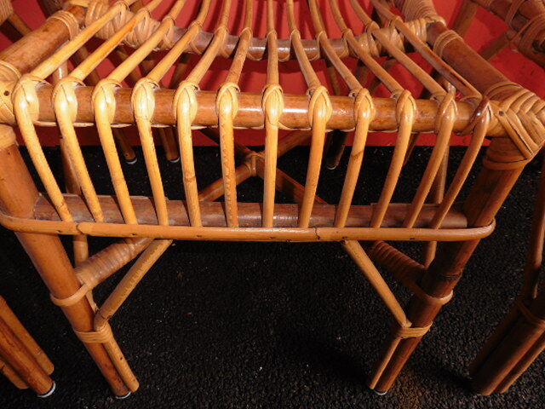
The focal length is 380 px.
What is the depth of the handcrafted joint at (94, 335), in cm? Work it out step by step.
Edge pixels: (79, 339), (112, 330)
Physical span ≈ 4.2 cm
Span in the image = √((112 - 79)² + (339 - 330)²) = 34 px
Distance from the camera = focal length × physical span / span in the image = 380 × 4.2 / 34 = 46.9 cm
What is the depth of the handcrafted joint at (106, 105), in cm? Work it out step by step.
Edge pixels: (107, 78), (96, 125)
Physical span ≈ 3.4 cm
Span in the image = √((107 - 96)² + (125 - 78)²) = 48 px
Distance from the camera = focal length × physical span / span in the image = 380 × 3.4 / 48 = 26.9 cm
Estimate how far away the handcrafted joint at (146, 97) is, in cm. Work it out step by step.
Edge pixels: (147, 78), (139, 120)
Physical span ≈ 3.1 cm
Span in the image = √((147 - 139)² + (120 - 78)²) = 43 px
Distance from the camera = focal length × physical span / span in the image = 380 × 3.1 / 43 = 27.4 cm
